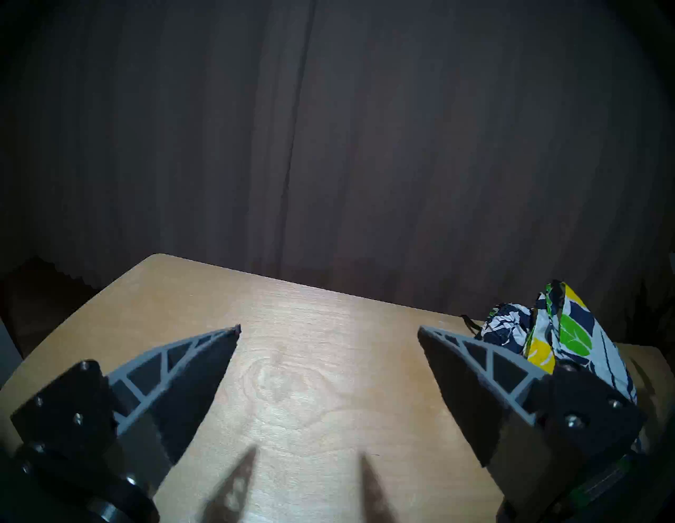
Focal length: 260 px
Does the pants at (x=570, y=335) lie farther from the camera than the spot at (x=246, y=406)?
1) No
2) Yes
2
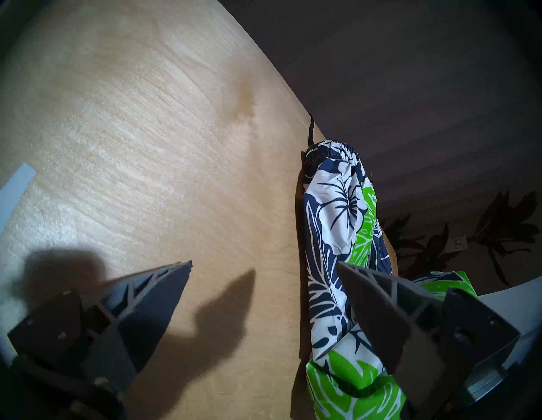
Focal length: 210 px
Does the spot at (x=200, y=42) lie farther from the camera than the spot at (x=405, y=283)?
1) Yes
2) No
1
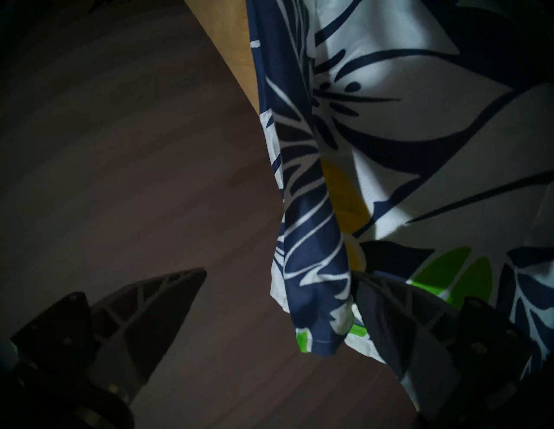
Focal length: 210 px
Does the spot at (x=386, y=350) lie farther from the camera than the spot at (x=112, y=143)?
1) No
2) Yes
1
